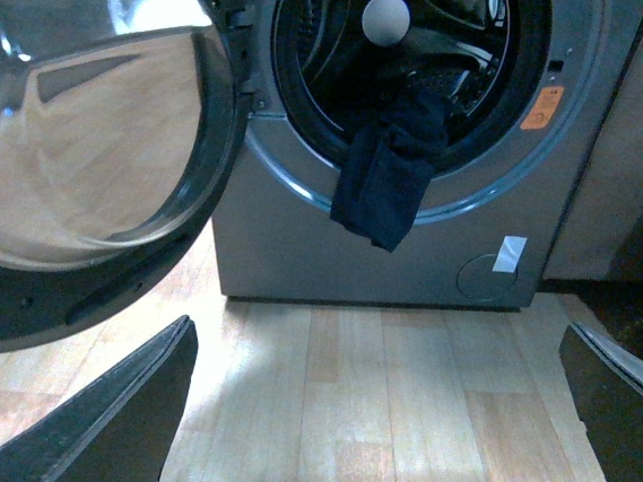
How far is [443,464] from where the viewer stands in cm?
65.6

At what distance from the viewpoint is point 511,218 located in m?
0.801

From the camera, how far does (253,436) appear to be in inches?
27.06

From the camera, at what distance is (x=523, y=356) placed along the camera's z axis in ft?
2.740

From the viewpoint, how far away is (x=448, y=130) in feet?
2.494

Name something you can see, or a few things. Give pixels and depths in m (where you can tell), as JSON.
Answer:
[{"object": "silver-grey front-loading washing machine", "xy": [300, 246]}, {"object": "pale wooden plank floor", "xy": [367, 414], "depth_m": 0.727}, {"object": "dark navy-blue soft knit garment", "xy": [388, 183], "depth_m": 0.727}]

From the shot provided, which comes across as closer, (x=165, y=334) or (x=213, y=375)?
(x=165, y=334)

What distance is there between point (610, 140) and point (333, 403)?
2.047 feet

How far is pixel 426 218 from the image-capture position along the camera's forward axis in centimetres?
81.7

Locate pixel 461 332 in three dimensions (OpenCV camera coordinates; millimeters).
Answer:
(279, 182, 884)

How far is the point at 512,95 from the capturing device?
706mm

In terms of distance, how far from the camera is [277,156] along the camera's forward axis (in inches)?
29.45

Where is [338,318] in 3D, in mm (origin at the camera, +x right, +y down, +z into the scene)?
(34, 157, 902)

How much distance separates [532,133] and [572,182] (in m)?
0.123

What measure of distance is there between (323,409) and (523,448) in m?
0.319

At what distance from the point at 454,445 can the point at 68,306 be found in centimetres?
57.7

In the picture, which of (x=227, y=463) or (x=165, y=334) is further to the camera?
(x=227, y=463)
